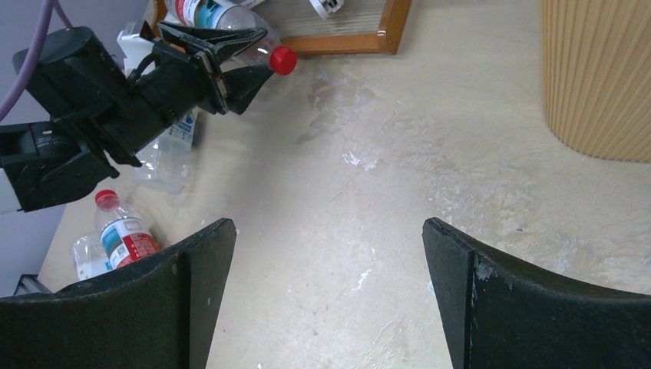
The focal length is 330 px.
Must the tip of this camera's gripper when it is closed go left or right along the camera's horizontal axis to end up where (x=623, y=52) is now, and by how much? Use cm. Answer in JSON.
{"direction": "right", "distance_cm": 14.1}

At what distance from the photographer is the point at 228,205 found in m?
0.461

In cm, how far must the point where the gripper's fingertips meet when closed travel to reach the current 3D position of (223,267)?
4.8

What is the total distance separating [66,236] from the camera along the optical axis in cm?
65.0

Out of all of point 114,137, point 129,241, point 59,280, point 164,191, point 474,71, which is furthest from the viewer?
point 59,280

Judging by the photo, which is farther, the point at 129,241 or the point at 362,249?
the point at 129,241

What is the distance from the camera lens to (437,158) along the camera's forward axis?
1.118ft

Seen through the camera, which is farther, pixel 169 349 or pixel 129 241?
pixel 129 241

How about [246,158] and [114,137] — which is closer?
[114,137]

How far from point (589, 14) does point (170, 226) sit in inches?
20.93

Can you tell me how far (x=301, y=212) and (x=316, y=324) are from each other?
12.7 cm

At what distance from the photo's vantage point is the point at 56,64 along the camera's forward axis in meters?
0.263

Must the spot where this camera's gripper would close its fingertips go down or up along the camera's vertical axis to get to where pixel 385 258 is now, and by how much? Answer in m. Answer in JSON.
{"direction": "down", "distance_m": 0.055}

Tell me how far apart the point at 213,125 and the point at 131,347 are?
0.486 meters

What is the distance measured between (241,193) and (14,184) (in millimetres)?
229

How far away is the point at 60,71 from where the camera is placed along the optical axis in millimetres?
267

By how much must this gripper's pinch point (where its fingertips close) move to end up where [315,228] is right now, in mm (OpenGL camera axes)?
(-17, -30, -238)

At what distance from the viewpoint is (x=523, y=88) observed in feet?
1.043

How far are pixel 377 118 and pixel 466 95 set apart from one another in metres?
0.098

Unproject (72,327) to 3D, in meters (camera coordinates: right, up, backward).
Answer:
(-0.045, -0.024, -0.056)

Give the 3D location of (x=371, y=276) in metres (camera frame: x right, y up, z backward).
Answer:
(0.042, -0.090, -0.342)

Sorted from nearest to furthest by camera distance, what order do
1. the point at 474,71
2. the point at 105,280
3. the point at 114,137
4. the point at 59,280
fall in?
1. the point at 105,280
2. the point at 114,137
3. the point at 474,71
4. the point at 59,280

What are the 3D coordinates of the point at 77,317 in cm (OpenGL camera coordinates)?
(-4.5, -2.2, -5.7)

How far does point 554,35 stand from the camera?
188 mm

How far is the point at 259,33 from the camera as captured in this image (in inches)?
15.08

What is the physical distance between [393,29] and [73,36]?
0.309m

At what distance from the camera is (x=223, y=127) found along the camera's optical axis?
0.508 metres
